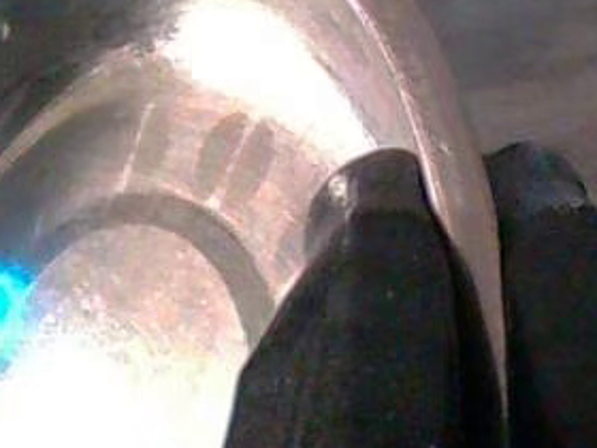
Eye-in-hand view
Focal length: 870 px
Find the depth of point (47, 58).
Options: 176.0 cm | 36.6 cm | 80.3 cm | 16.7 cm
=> 16.7 cm
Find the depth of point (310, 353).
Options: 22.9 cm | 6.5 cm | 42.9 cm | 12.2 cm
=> 6.5 cm
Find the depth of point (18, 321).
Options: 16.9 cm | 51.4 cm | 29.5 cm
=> 16.9 cm
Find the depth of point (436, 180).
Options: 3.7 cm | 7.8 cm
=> 7.8 cm
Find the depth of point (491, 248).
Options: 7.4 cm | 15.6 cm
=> 7.4 cm
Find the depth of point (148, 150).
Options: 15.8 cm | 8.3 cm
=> 15.8 cm
